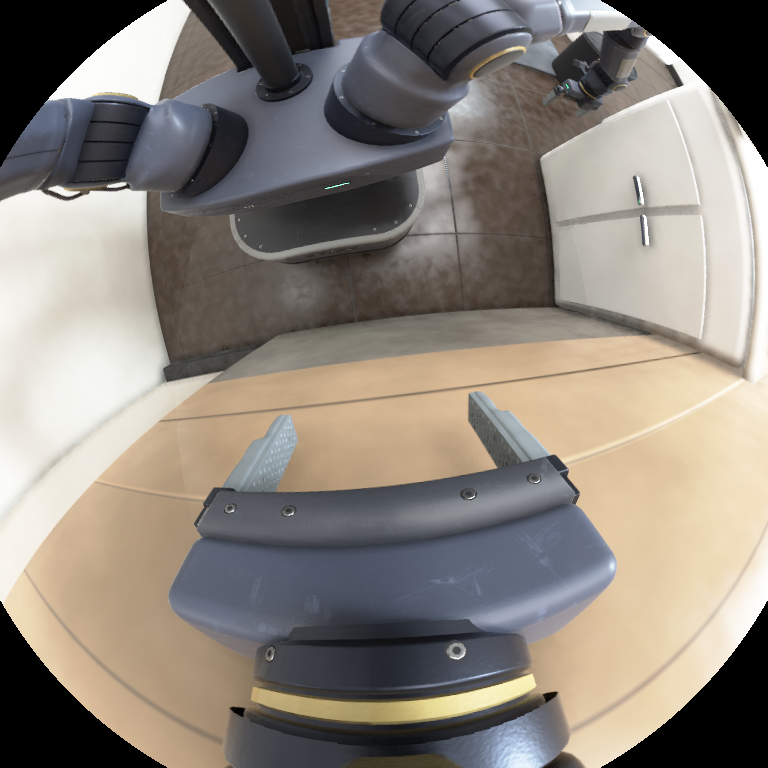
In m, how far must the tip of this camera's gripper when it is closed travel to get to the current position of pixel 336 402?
0.141

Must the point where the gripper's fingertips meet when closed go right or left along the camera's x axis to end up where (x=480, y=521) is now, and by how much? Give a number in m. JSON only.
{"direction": "right", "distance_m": 0.026}

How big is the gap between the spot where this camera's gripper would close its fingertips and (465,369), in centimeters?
21.4

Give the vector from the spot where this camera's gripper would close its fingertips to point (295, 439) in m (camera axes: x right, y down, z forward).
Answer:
(-0.054, 0.014, -0.003)

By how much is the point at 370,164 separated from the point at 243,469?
36.2 cm

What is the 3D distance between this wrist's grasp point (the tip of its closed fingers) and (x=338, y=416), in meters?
0.110

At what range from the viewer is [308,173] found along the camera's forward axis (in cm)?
26.1

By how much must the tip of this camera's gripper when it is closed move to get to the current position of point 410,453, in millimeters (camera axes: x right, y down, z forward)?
(22, 31, 32)

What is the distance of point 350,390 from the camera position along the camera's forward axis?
32.1 centimetres

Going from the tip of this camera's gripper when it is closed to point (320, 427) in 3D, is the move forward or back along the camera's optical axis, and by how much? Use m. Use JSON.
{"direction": "forward", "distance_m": 0.083}

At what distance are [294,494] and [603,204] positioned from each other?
0.886m

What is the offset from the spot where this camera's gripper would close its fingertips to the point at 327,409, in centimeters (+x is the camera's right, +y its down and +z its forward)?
(-5.8, 0.6, 11.7)

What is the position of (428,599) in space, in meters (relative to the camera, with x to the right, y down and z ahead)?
(0.009, 0.041, 0.039)

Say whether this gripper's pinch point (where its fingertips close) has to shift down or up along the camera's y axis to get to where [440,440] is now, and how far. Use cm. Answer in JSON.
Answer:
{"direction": "down", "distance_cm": 2.4}

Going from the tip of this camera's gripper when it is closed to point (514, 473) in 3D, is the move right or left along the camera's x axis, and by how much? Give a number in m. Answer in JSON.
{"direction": "right", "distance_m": 0.041}

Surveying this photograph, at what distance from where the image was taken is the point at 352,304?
826mm

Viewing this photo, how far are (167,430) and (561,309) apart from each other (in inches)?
44.01

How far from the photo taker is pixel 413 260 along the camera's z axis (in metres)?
0.778

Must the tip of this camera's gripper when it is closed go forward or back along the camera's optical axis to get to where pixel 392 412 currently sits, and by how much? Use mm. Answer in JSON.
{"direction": "forward", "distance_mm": 95}

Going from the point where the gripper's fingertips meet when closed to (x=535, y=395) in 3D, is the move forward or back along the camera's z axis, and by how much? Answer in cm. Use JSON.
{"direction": "forward", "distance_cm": 8.6}
